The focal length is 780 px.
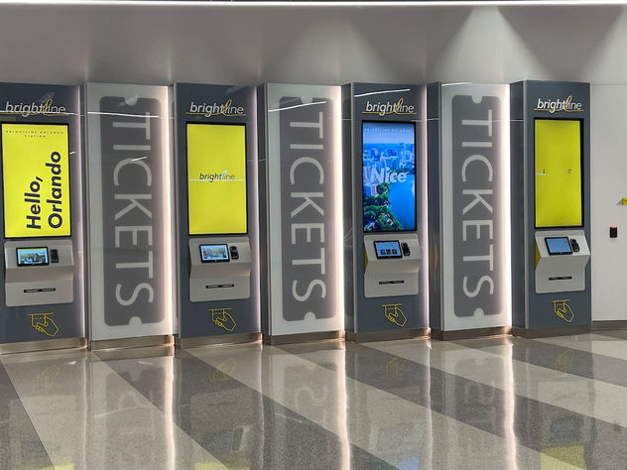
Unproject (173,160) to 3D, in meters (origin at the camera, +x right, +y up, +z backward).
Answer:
(-1.50, 0.80, -8.32)

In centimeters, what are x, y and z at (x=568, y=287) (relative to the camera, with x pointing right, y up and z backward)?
(301, -61, -923)

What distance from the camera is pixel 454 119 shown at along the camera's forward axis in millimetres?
8905

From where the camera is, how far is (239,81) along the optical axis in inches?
358

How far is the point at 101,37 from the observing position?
338 inches

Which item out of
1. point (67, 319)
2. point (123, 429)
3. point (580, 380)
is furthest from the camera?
point (67, 319)

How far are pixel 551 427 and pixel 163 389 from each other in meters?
3.08

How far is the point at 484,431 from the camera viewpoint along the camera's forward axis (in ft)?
16.0

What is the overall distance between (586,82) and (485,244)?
2.32 meters

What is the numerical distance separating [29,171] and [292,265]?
9.73 feet

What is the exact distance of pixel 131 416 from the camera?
213 inches

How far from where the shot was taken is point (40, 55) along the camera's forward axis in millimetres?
8458

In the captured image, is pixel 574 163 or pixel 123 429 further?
pixel 574 163

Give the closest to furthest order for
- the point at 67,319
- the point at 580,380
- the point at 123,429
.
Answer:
1. the point at 123,429
2. the point at 580,380
3. the point at 67,319

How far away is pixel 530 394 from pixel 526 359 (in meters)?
1.67

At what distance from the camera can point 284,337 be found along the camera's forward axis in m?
8.69

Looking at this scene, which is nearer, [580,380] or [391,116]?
[580,380]

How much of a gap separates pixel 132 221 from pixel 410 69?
3.89m

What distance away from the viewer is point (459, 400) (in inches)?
229

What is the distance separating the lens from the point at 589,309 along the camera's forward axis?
9.36m

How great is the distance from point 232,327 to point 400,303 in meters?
1.94

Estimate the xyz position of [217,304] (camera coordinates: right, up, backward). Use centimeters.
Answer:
(-105, -77, -857)
